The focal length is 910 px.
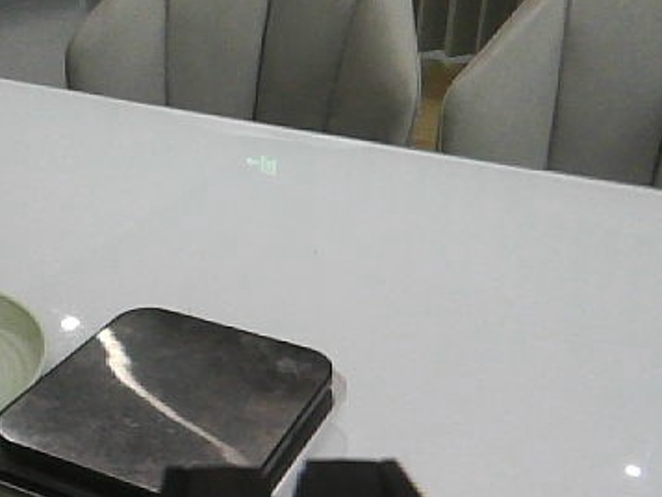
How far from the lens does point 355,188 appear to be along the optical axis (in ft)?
2.740

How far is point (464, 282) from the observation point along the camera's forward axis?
0.679 meters

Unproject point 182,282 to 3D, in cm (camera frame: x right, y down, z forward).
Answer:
(-10.7, 2.5, 65.2)

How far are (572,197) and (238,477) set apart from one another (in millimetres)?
775

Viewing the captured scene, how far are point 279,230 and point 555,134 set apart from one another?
1.757 feet

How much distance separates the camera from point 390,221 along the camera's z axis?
77.1 centimetres

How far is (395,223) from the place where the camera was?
0.768m

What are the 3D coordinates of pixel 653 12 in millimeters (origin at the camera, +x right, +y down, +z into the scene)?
(378, -278, 1130)

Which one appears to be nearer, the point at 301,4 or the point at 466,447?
the point at 466,447

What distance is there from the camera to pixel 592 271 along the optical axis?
2.328ft

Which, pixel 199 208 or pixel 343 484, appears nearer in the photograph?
pixel 343 484

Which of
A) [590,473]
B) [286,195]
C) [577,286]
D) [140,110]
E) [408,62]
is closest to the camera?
[590,473]

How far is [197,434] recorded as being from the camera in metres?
0.435

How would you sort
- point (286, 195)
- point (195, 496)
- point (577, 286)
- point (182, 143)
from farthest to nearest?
point (182, 143) → point (286, 195) → point (577, 286) → point (195, 496)

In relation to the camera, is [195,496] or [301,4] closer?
[195,496]

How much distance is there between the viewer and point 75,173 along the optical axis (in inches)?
32.78

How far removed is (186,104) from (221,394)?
2.934 feet

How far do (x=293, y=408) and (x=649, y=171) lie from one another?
2.697ft

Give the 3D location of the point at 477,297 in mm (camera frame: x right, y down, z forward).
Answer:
(104, 35, 659)

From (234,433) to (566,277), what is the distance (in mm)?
348

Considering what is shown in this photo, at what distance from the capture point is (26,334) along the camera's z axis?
539 millimetres

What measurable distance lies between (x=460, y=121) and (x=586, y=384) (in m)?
0.596

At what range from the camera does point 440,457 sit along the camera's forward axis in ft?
1.619
